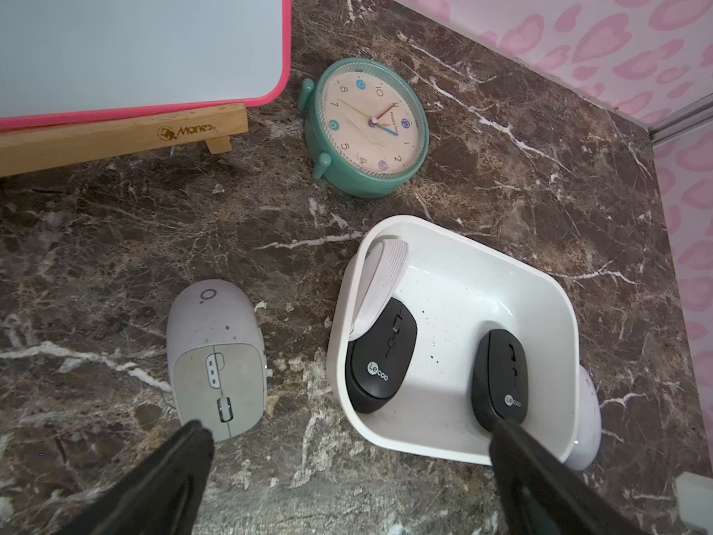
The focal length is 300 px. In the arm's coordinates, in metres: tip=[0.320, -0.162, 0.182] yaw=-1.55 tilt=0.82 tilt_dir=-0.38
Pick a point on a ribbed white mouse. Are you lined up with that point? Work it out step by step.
Ribbed white mouse: at (216, 359)
Where the gripper would land if it went straight down: (272, 387)
Gap right in the picture ≈ -0.043 m
Gap up in the picture ≈ 0.021 m
Picture right, in the arm's axes = (cos(yaw), sin(yaw)) = (cos(-1.55), sin(-1.55)) = (0.021, -1.000)
Picture up, in the arm's axes = (-sin(yaw), cos(yaw)) = (1.000, 0.021)
Move = gap right * picture right + gap up * picture up = -0.043 * (0.021, -1.000) + 0.021 * (1.000, 0.021) = (0.020, 0.043) m
Goal = tip + move = (0.320, -0.162) + (0.020, 0.043) = (0.340, -0.119) m
Distance to move = sqrt(0.020^2 + 0.043^2) = 0.047 m
Lined up (within 0.02 m)? 0.047 >= 0.02, so no
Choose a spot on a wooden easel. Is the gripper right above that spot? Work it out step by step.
Wooden easel: at (35, 147)
Where the gripper would land if it went straight down: (272, 387)
Gap right in the picture ≈ -0.149 m
Gap up in the picture ≈ 0.130 m
Picture right, in the arm's axes = (cos(yaw), sin(yaw)) = (cos(-1.55), sin(-1.55)) = (0.021, -1.000)
Picture up, in the arm's axes = (-sin(yaw), cos(yaw)) = (1.000, 0.021)
Move = gap right * picture right + gap up * picture up = -0.149 * (0.021, -1.000) + 0.130 * (1.000, 0.021) = (0.127, 0.152) m
Goal = tip + move = (0.320, -0.162) + (0.127, 0.152) = (0.447, -0.010) m
Distance to move = sqrt(0.127^2 + 0.152^2) = 0.198 m
Lined up (within 0.02 m)? 0.198 >= 0.02, so no
